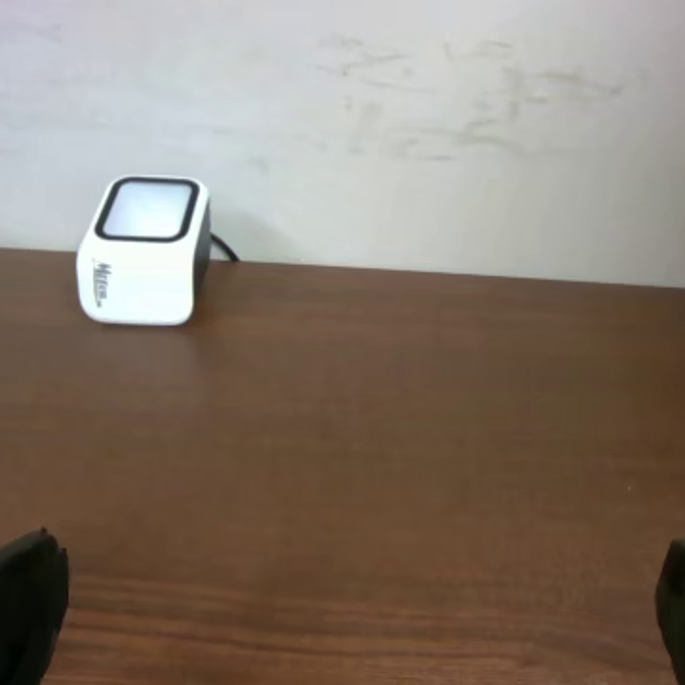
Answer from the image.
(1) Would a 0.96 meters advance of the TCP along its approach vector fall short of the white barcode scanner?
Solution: no
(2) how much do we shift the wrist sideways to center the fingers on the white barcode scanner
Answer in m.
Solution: 0.170 meters to the left
